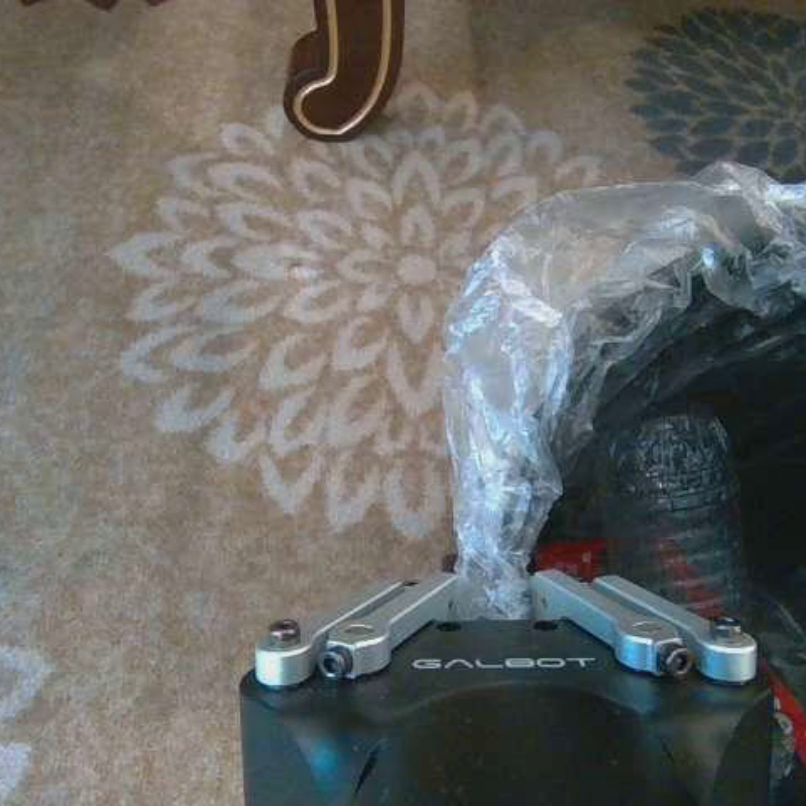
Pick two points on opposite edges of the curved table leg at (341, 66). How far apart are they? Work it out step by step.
True size ≈ 9.2 cm
Edges: (290, 58), (395, 75)
Apparent size = sqrt((395 - 290)^2 + (75 - 58)^2) = 106 px
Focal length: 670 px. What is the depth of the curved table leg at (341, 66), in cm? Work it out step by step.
Depth = focal length * true size / apparent size = 670 * 9.2 / 106 = 58.2 cm
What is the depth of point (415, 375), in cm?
50.1
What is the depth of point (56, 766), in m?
0.354
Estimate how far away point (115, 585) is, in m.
0.399
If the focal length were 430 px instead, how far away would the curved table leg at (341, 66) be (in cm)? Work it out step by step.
Depth = focal length * true size / apparent size = 430 * 9.2 / 106 = 37.3 cm
